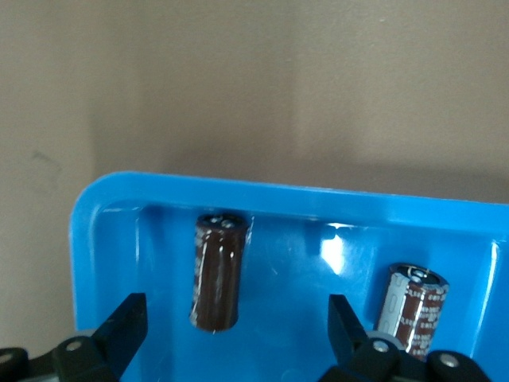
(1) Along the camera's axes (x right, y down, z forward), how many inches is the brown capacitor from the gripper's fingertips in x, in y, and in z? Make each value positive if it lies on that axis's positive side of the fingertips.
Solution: [-0.4, -0.9, -0.3]
